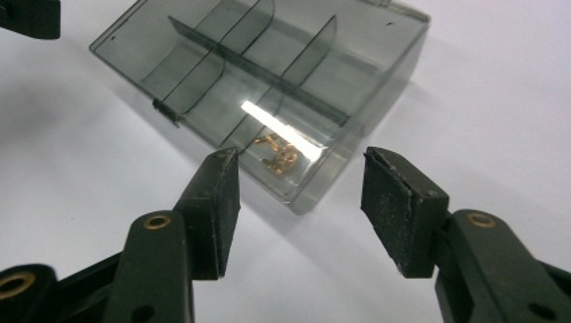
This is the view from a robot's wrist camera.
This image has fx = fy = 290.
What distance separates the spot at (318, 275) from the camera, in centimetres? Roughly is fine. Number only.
16
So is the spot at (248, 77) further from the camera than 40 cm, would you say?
No
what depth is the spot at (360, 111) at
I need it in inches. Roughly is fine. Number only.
5
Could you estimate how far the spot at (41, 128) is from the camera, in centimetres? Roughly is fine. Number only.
25
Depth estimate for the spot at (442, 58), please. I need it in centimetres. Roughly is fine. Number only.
20
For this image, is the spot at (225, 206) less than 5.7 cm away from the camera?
No
